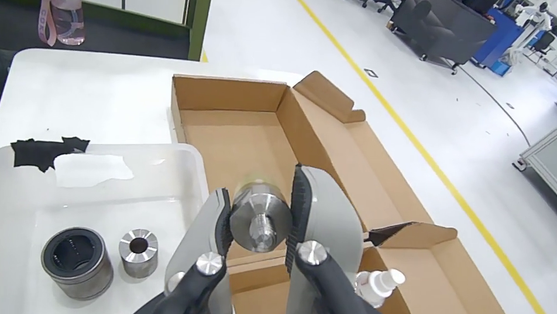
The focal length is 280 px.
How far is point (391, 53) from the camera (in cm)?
303.0
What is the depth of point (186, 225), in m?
0.37
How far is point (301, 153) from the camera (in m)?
0.50
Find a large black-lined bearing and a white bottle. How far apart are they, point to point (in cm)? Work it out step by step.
Large black-lined bearing: at (76, 253), depth ≈ 28.2 cm
White bottle: at (372, 286), depth ≈ 27.3 cm
Gap across the image ≈ 30.1 cm
Depth gap = 28.2 - 27.3 = 0.9 cm
Total distance = sqrt(gap across the image^2 + depth gap^2) = sqrt(30.1^2 + 0.9^2) = 30.1 cm
